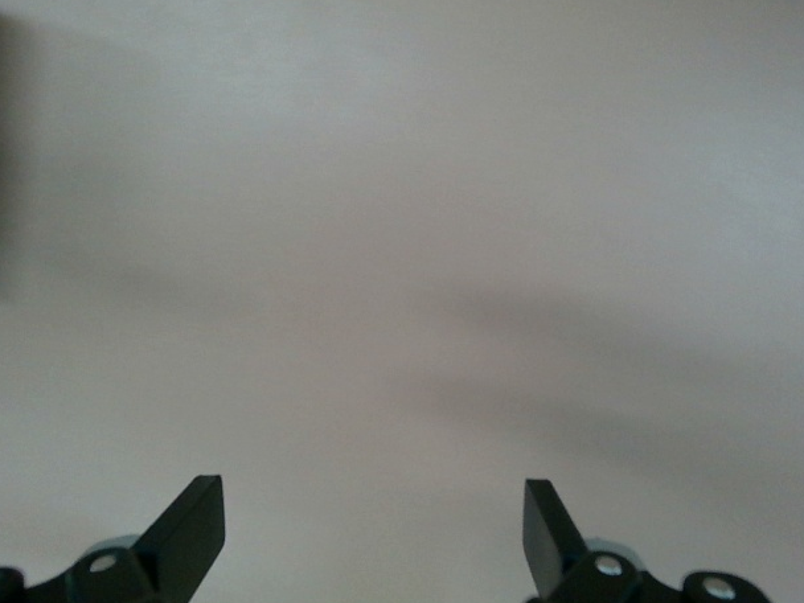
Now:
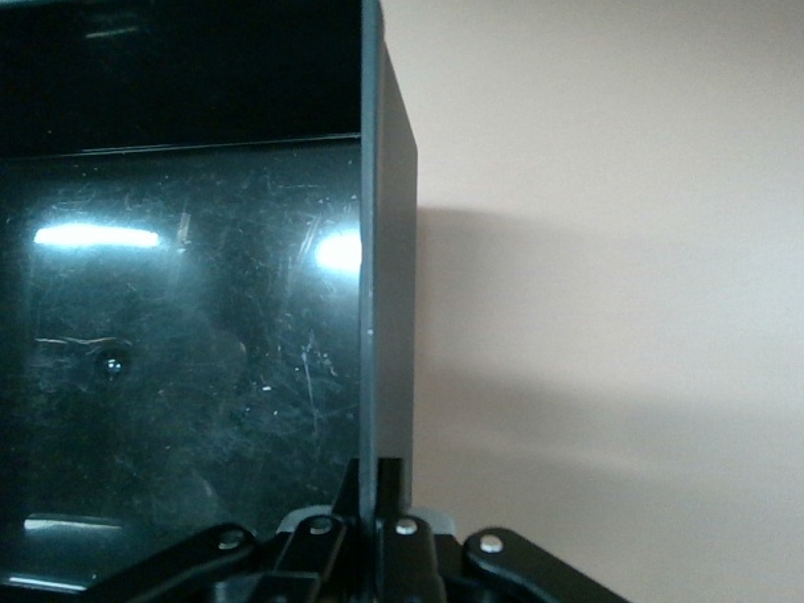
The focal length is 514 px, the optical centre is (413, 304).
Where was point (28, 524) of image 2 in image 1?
out of view
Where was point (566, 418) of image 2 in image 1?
[275, 155]
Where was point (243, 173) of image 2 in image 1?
out of view
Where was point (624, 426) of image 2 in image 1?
[318, 165]
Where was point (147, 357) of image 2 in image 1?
out of view
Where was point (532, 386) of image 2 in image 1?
[251, 127]
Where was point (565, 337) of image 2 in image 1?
[277, 90]
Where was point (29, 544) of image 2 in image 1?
out of view
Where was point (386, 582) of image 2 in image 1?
on the gripper
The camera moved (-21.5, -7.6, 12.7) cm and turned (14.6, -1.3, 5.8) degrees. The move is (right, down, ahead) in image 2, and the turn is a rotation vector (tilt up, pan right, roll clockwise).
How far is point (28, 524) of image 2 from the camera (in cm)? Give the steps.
In image 1: out of view, so can't triangulate
Estimated depth: about 26.8 cm
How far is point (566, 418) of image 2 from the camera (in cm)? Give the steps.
In image 1: (275, 155)
Lens distortion: small
Without the rotation = (275, 155) rotated by (-14.6, 1.3, -5.8) degrees = (285, 304)
Parallax in x = 285 - 566 = -281 px
Pixels from centre = 285 - 413 = -128 px
Depth = (focal length * move right - pixels from centre * move ahead) / parallax = (514 * (-21.5) - (-128) * 12.7) / (-281) = (-11051 - (-1625.6)) / (-281) = -9425.4 / (-281) = 33.5 cm
